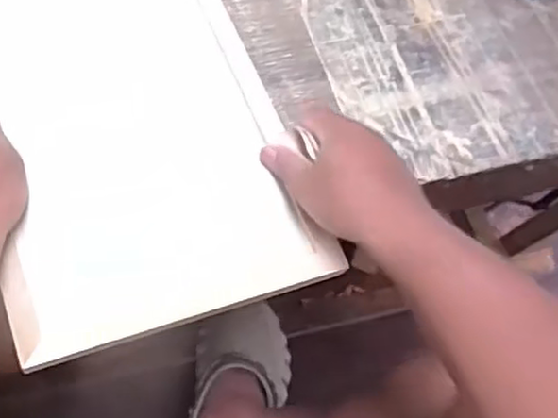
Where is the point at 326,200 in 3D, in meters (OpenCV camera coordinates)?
(0.027, -0.006, 0.459)

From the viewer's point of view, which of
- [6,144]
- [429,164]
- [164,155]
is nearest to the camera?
[6,144]

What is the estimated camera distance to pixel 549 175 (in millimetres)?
644

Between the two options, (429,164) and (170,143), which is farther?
(429,164)

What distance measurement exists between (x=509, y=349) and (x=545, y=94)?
328 millimetres

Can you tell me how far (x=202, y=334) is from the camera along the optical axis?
0.941 metres

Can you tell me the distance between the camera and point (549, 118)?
0.633 m

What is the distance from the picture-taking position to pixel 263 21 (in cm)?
59.3

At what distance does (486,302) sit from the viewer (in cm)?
40.1

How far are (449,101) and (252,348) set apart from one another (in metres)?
0.428

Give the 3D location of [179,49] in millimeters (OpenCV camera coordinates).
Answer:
(-86, -136, 554)

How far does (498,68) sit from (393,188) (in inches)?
10.31

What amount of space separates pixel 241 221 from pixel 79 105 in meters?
0.161

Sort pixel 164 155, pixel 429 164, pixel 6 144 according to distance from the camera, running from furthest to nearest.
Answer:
pixel 429 164, pixel 164 155, pixel 6 144

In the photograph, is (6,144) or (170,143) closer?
(6,144)

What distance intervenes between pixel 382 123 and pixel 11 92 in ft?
1.022

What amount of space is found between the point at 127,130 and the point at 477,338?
0.291 metres

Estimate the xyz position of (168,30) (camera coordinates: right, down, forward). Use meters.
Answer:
(-0.096, -0.154, 0.558)

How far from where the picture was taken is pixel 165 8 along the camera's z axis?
0.563 m

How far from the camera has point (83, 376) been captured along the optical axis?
112.8 cm

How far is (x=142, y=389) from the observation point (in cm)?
112.7

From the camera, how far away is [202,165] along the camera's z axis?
52.5 cm
